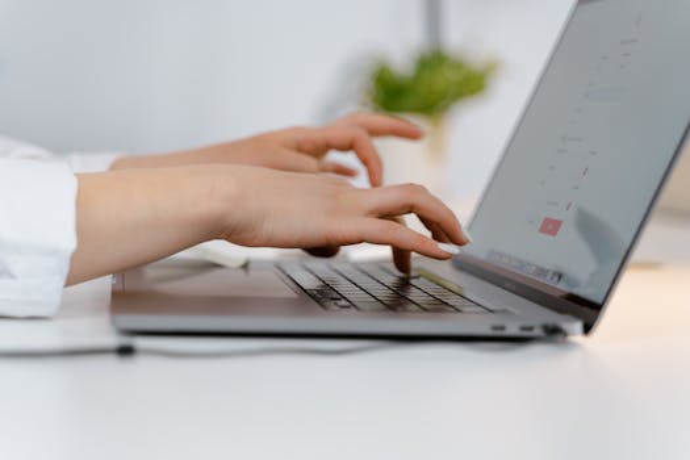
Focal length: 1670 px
- the white plant pot near <418, 159> observed depth (metres): 1.85
- measured distance the laptop keyboard near <376, 291> to the white plant pot near <418, 159> (metres): 0.88
- the laptop keyboard near <376, 291> camera range (metres): 0.97
- depth to the spot at pixel <502, 195> (metres): 1.10
- greater camera distance (the spot at pixel <218, 53>, the spot at pixel <108, 210>): spot at pixel <218, 53>
- range to the spot at pixel <121, 38> (metres): 2.05
